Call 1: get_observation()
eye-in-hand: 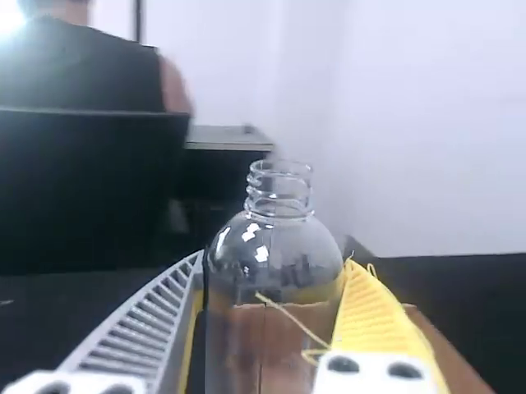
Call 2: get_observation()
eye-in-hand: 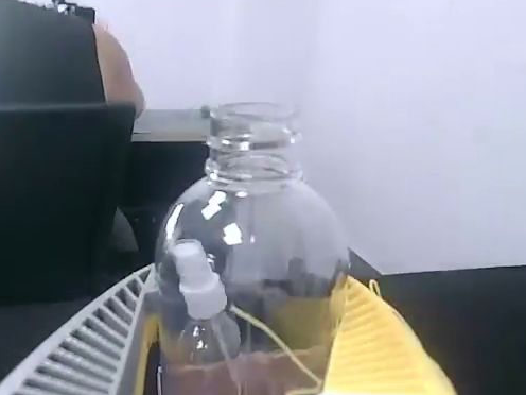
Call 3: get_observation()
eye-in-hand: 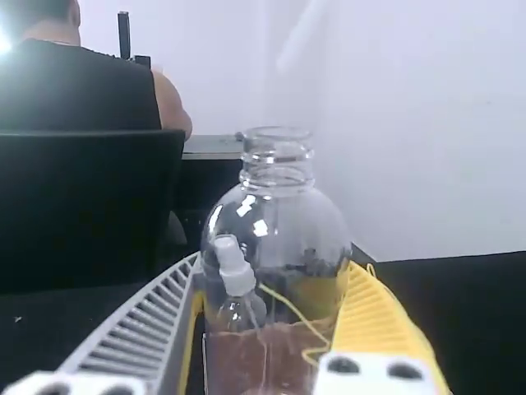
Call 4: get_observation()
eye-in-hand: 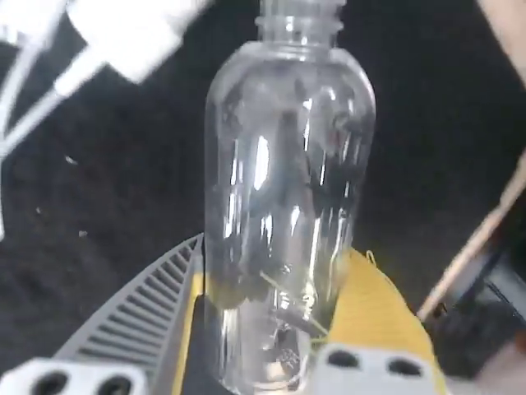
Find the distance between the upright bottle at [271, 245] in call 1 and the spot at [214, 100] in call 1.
210.3 centimeters
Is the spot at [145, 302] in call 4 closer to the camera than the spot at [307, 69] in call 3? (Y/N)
Y
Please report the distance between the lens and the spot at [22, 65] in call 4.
12.0 centimeters
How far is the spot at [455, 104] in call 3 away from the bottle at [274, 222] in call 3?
98.6 centimeters
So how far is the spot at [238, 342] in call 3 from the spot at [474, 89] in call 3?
96.5 centimeters
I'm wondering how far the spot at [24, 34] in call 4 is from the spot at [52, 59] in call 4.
1.1 centimeters
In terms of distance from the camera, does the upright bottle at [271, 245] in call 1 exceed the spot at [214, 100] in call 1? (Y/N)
N
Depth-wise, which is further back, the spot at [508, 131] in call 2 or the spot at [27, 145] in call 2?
the spot at [508, 131] in call 2
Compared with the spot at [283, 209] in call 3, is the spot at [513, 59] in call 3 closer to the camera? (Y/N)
N
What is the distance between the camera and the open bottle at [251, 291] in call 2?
10.2 centimeters
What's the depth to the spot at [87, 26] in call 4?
11.4 centimeters
